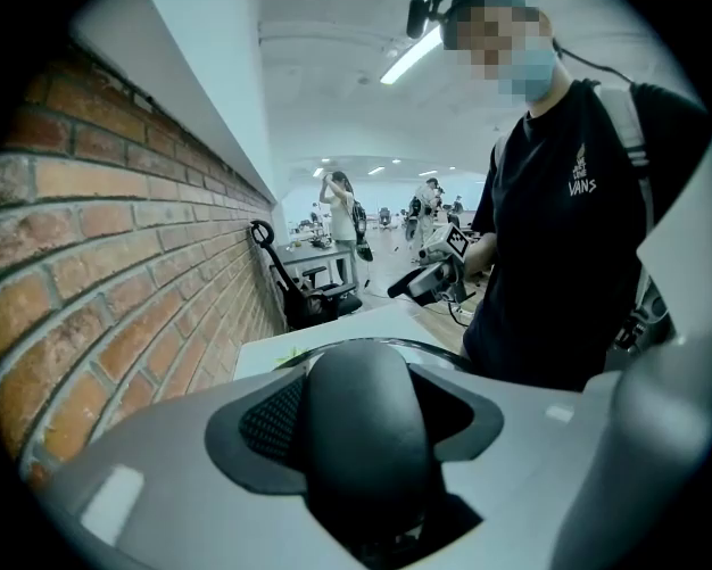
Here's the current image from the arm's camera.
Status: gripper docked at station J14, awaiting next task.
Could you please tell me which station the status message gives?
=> The status message gives station J14.
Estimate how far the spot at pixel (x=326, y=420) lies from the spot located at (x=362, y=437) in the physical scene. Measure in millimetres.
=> 21
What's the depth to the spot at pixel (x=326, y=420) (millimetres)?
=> 75
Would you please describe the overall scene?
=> This is a wide, fisheye view of a bright indoor workspace with a brick wall along the left side. A person in a dark T-shirt stands close by on the right holding a device with a black-and-white marker on it, while other people, desks and chairs are visible further back. A smooth grey surface with a rounded black part fills the foreground.
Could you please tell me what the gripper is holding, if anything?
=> Nothing that can be clearly seen.
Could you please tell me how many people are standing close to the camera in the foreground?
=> There is one person standing close to the camera.
